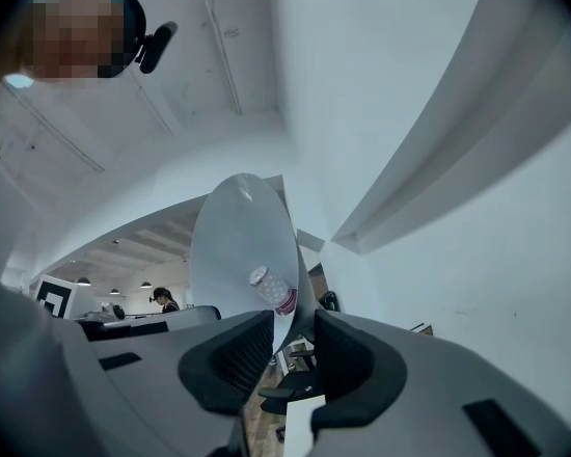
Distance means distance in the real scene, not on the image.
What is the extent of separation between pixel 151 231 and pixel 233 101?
4535 millimetres

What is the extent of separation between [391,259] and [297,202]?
679 mm

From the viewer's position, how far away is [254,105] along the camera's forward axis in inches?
58.00

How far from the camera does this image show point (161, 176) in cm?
136.5

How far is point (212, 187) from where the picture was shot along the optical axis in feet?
4.141

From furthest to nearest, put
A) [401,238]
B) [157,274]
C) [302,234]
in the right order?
[157,274] > [302,234] > [401,238]

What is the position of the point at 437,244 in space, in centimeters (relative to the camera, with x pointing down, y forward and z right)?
(4.4, 35.1, 45.0)

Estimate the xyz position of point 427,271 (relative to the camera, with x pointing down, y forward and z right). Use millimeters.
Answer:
(141, 401, 471)

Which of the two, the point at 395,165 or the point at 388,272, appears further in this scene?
the point at 388,272

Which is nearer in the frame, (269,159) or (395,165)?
(395,165)

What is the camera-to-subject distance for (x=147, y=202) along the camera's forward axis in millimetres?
1282

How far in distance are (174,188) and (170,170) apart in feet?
0.872

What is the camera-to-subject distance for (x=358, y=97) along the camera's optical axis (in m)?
0.329

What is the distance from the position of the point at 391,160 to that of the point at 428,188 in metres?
0.178

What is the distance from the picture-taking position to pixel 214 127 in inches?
59.79

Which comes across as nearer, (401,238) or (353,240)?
(401,238)

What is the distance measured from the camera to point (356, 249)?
0.916m

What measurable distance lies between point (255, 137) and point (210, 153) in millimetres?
469

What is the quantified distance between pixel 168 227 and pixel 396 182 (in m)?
5.306

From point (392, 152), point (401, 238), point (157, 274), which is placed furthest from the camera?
point (157, 274)

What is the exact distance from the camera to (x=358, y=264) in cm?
88.7

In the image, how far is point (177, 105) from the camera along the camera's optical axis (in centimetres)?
134.5

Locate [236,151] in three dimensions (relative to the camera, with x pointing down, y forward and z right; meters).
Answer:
(-0.725, 1.376, -0.465)
